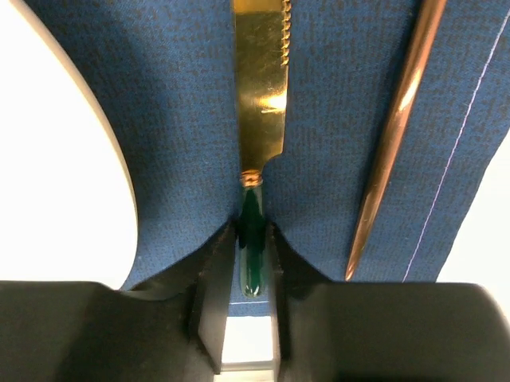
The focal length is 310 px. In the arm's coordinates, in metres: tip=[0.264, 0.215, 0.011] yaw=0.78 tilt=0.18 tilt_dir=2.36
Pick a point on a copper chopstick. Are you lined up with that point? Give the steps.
Copper chopstick: pixel (394, 143)
Where the gripper would land: (250, 228)
Gap right in the picture ≈ 0.053 m
Gap up in the picture ≈ 0.051 m
Picture right, in the arm's axes = (cos(yaw), sin(yaw)) = (cos(0.78), sin(0.78)) = (0.711, 0.703)
Picture up, in the arm's axes = (-sin(yaw), cos(yaw)) = (-0.703, 0.711)
Move = gap right × picture right + gap up × picture up = 0.053 × (0.711, 0.703) + 0.051 × (-0.703, 0.711) = (0.002, 0.074) m
New position = tip + move = (0.264, 0.215) + (0.002, 0.074) = (0.266, 0.289) m
Length of the move = √(0.002² + 0.074²) = 0.074 m
Lined up (within 0.02 m)? 0.074 ≥ 0.02, so no
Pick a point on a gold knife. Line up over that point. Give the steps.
Gold knife: pixel (261, 87)
Where the gripper would land: (250, 228)
Gap right in the picture ≈ 0.005 m
Gap up in the picture ≈ 0.071 m
Picture right, in the arm's axes = (cos(yaw), sin(yaw)) = (cos(0.78), sin(0.78)) = (0.711, 0.703)
Picture up, in the arm's axes = (-sin(yaw), cos(yaw)) = (-0.703, 0.711)
Move = gap right × picture right + gap up × picture up = 0.005 × (0.711, 0.703) + 0.071 × (-0.703, 0.711) = (-0.046, 0.054) m
New position = tip + move = (0.264, 0.215) + (-0.046, 0.054) = (0.218, 0.269) m
Length of the move = √((-0.046)² + 0.054²) = 0.071 m
Lined up before the move (within 0.02 m)? 0.071 ≥ 0.02, so no
